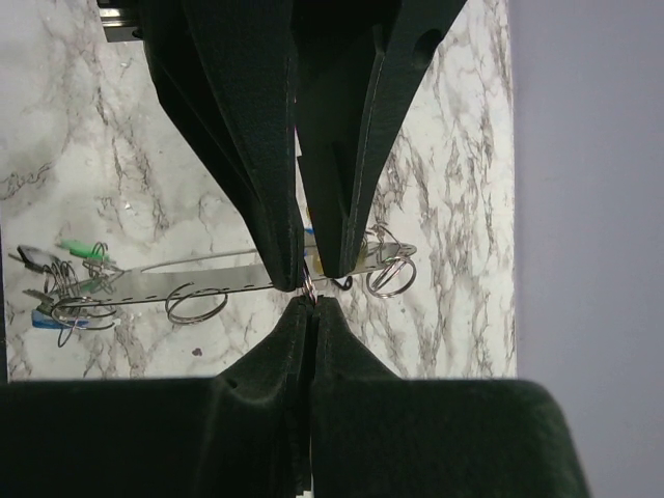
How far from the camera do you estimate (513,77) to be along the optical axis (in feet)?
2.35

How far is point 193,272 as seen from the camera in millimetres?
376

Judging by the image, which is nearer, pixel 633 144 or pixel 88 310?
pixel 88 310

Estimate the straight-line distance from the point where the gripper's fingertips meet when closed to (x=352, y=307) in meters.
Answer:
0.35

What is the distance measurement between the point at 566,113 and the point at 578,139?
0.159ft

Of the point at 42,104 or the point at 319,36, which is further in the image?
the point at 42,104

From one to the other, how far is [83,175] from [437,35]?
323mm

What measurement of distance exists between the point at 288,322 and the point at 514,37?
79.9cm

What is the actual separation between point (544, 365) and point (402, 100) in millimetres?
730

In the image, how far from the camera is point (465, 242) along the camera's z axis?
630mm

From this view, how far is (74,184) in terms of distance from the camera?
1.047 ft

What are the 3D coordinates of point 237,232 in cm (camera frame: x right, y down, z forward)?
(-9.7, -1.9, 40.2)

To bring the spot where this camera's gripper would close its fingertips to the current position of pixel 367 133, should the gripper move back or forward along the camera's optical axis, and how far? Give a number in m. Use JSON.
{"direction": "back", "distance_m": 0.045}

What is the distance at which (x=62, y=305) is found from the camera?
0.31 m

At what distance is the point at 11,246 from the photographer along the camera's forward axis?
0.30 m

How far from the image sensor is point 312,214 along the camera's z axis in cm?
13.8

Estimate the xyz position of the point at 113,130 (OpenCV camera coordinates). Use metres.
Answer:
(-0.184, -0.101, 0.335)

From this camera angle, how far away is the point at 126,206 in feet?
1.12

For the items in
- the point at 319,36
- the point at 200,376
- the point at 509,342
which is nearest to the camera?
the point at 319,36

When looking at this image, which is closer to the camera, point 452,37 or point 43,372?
point 43,372

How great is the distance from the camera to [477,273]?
0.65m

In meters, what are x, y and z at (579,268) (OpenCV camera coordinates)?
(0.393, 0.026, 0.648)

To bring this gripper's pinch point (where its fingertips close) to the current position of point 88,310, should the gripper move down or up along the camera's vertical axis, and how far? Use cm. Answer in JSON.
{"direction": "down", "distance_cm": 2.8}

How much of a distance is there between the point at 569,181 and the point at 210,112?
0.69 metres

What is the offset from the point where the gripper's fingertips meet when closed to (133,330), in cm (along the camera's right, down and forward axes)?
(-16.7, 4.8, 19.6)

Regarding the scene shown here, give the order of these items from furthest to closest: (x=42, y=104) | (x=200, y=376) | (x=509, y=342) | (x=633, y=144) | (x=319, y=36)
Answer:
1. (x=509, y=342)
2. (x=633, y=144)
3. (x=200, y=376)
4. (x=42, y=104)
5. (x=319, y=36)

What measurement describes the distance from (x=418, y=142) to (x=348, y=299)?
0.24m
